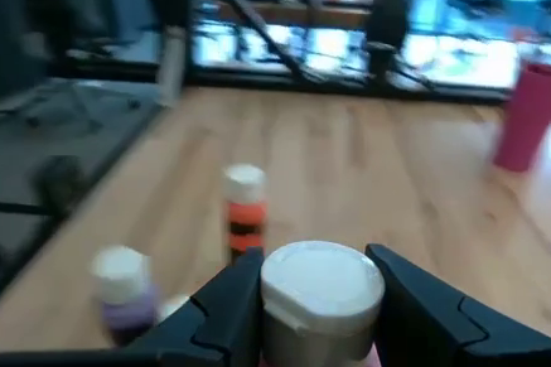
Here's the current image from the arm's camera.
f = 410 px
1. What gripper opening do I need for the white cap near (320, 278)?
approx. 2.5 cm
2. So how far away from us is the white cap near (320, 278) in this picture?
approx. 8.7 cm
